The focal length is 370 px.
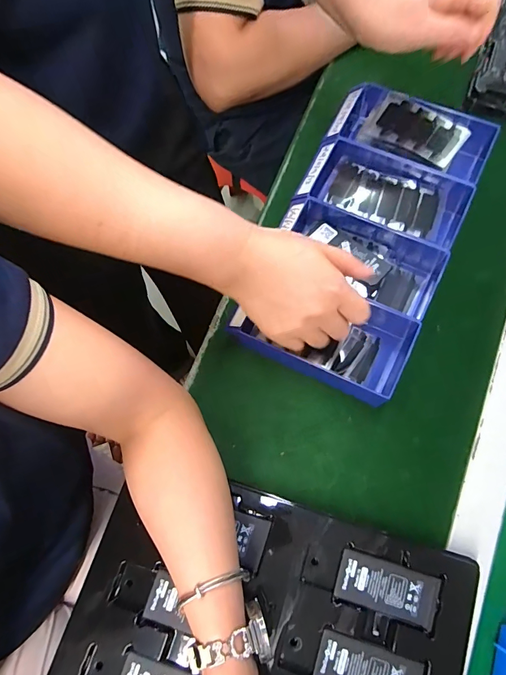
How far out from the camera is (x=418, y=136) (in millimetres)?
469

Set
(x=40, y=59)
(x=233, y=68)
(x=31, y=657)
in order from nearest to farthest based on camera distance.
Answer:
(x=40, y=59) < (x=31, y=657) < (x=233, y=68)

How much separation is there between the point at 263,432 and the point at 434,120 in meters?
0.40

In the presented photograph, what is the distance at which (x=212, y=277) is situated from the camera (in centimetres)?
31.3

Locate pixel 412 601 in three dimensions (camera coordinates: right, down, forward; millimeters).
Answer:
(140, 233, 286)

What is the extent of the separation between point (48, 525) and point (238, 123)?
0.75 m

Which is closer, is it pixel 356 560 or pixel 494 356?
pixel 356 560

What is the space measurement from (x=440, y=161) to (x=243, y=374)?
0.32 meters

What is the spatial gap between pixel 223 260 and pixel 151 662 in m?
0.34

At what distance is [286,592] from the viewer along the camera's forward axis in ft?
0.97

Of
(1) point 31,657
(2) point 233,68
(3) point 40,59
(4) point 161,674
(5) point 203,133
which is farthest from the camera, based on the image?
(5) point 203,133

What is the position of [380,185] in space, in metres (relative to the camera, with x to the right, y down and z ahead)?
(0.146, -0.163, 0.465)

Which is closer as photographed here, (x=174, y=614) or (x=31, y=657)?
(x=174, y=614)

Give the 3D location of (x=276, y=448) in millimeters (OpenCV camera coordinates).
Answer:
(25, 120, 369)

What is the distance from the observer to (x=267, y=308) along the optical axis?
32.2 cm

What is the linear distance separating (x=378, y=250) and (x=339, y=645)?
395mm

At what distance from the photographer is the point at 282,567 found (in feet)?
1.01

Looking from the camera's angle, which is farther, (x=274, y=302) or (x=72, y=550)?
(x=72, y=550)

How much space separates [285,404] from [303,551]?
0.480 feet

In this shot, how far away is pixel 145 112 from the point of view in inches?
17.39

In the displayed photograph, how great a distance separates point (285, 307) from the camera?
1.047ft

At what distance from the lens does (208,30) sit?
1.658 feet

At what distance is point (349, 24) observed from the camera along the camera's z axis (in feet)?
1.38
